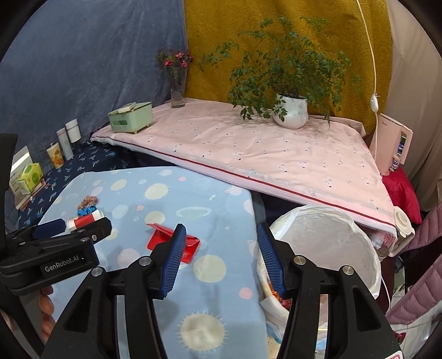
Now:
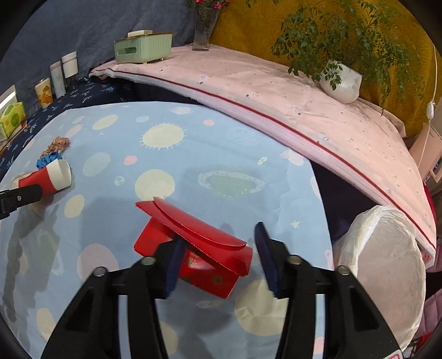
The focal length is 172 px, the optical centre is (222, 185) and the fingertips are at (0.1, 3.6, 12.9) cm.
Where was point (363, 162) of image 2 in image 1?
[286, 180]
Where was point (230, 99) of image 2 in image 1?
[193, 160]
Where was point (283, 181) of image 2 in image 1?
[222, 206]
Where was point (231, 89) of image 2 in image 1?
[194, 153]
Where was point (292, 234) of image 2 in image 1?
[224, 233]
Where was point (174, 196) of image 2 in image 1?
[165, 222]
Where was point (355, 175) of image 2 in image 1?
[279, 191]
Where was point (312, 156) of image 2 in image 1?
[247, 186]
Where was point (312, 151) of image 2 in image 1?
[246, 183]
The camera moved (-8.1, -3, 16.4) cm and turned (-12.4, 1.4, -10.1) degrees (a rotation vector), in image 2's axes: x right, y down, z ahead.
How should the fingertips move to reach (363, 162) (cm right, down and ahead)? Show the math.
Same point in image 1: (286, 180)
Lens distortion: too large to triangulate
Depth by eye ≈ 20.4 cm
Right of the camera ≈ 22.8 cm
Down from the camera ≈ -3.8 cm
From the fingertips = (right, down, depth) − fingertips = (22.8, -3.8, 20.4) − (0.1, 3.6, 12.9) = (22.7, -7.4, 7.5) cm
Between the fingers? no
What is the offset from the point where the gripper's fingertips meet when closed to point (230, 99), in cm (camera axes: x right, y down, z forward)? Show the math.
Same point in image 1: (193, 160)
Lens distortion: small
With the camera's turn undone = (193, 160) rotated by (12.4, -1.4, 10.1) degrees = (195, 115)
Shift in x = 195 − 230 = -35 px
Pixels from centre = 195 − 222 = -27 px
Depth = (focal length × move right − pixels from centre × move ahead) ÷ shift = (172 × (-8.1) − (-27) × 16.4) ÷ (-35) = (-1393.2 − (-442.8)) ÷ (-35) = -950.4 ÷ (-35) = 27.2 cm
Right of the camera ≈ 1.5 cm
Down from the camera ≈ -15.2 cm
From the fingertips = (right, down, depth) − fingertips = (1.5, -15.2, 27.2) − (0.1, 3.6, 12.9) = (1.4, -18.8, 14.3) cm
Between the fingers? no
